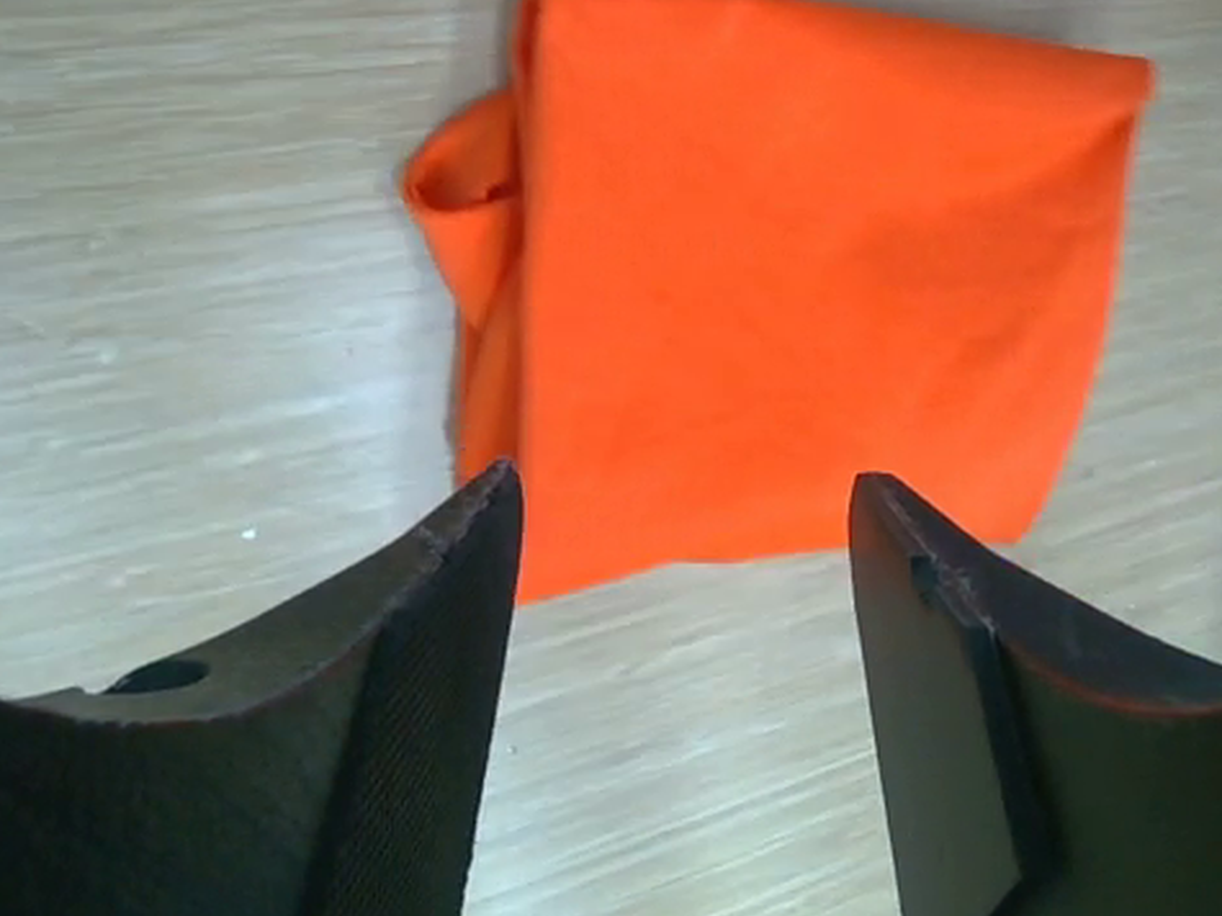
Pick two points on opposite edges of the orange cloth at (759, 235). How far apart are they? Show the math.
Real size: about 18.3 cm
Edge pixels: (702, 559), (801, 2)
Size in pixels = sqrt((801 - 702)^2 + (559 - 2)^2) = 566 px
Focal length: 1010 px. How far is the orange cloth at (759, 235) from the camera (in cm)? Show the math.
Distance = focal length * real size / size in pixels = 1010 * 18.3 / 566 = 32.7 cm
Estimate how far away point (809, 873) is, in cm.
47.9
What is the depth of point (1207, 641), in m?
0.55
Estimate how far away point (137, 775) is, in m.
0.05
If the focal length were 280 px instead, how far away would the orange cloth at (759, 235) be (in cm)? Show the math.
Distance = focal length * real size / size in pixels = 280 * 18.3 / 566 = 9.1 cm
